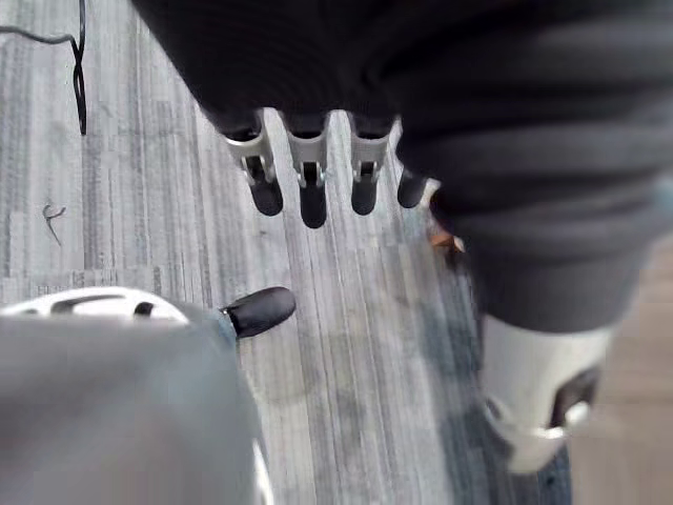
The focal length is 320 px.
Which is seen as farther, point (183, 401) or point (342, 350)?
point (342, 350)

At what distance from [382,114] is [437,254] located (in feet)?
2.029

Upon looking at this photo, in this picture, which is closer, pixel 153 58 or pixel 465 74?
pixel 465 74

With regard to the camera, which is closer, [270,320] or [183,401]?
[183,401]

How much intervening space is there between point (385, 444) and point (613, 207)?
62.3 centimetres

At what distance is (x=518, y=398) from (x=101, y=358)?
167mm

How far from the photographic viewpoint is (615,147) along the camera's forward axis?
0.045 m

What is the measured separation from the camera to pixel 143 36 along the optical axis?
2.036 ft

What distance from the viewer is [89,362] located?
0.141 m

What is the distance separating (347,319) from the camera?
60.0 cm

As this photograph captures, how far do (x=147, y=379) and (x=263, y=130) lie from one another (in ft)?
0.418

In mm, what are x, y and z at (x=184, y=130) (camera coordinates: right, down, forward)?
(-303, -247, 604)

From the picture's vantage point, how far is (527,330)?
64 millimetres

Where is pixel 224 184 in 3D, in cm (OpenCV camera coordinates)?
(-22.7, -14.5, 60.0)

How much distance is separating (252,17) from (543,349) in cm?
8.3

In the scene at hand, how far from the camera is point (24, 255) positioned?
50.6 cm

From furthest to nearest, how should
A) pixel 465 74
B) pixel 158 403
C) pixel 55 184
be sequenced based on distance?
pixel 55 184
pixel 158 403
pixel 465 74

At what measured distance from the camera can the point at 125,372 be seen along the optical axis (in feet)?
0.476

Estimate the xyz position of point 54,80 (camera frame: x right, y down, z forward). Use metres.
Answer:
(-0.519, -0.323, 0.563)

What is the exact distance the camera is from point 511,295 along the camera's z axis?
6.2cm

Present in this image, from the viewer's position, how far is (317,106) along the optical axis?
7.7 cm

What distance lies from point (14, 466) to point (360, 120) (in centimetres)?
17.2

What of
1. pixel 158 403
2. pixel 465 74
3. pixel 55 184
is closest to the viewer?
pixel 465 74
